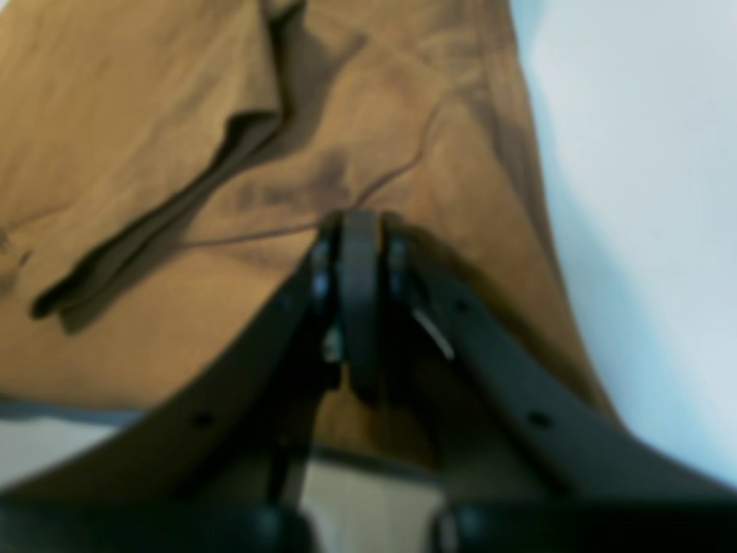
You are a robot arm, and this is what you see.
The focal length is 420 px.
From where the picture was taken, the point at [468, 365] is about 7.1 cm away.
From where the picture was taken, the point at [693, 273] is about 10.0 cm away.
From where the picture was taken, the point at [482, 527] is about 3.9 cm away.
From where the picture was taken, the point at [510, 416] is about 5.9 cm away.
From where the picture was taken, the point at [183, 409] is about 6.0 cm away.
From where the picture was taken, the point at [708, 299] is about 9.8 cm away.
